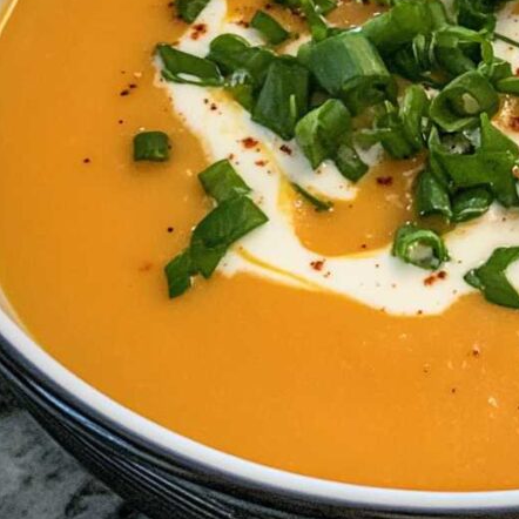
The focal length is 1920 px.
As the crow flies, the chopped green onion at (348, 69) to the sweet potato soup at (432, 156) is 1.7 centimeters.
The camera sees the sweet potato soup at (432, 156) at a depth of 25.7 centimeters.
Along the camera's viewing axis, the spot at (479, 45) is 26.9 centimeters out.
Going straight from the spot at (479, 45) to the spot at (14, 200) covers 6.8 centimeters.
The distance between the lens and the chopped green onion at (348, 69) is 26.1 centimeters.
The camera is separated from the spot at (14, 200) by 26.2 centimeters.
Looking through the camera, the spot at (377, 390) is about 24.1 centimeters away.
